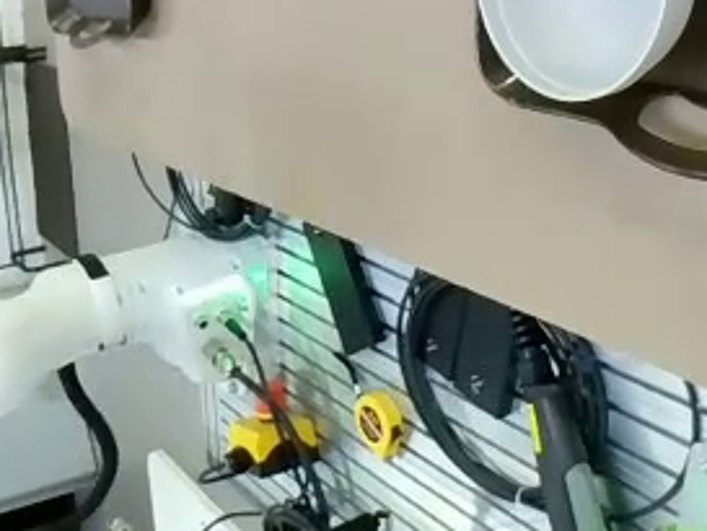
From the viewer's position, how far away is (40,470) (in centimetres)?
476.4

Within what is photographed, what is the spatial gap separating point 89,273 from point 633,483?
0.633 meters

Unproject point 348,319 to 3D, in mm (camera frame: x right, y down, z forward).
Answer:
(-5, 54, 941)

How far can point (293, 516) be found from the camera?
1.060m

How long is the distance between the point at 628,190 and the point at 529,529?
1.456 feet

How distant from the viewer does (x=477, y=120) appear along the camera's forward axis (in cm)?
53.4

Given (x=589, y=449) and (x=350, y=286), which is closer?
(x=589, y=449)

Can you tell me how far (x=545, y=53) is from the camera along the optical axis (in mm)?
430

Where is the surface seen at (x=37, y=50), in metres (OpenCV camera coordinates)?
(-1.512, -1.034, 4.261)

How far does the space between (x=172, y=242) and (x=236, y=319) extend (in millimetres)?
125

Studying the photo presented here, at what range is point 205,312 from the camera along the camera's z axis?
1090 mm

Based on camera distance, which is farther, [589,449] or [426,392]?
[426,392]

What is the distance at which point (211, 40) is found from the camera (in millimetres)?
793

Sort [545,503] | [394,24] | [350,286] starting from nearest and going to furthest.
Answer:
1. [394,24]
2. [545,503]
3. [350,286]

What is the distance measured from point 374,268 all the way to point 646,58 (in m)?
0.578

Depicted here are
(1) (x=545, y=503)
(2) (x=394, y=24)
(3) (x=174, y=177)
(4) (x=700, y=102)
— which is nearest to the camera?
(4) (x=700, y=102)

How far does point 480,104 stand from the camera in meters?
0.532

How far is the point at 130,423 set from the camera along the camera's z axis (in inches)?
169.55

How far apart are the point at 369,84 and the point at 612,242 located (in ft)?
0.718

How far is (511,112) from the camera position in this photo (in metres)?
0.512

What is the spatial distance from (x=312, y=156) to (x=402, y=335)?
23.7 centimetres

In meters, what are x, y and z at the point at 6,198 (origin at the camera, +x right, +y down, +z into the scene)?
(-1.694, -0.336, 4.381)
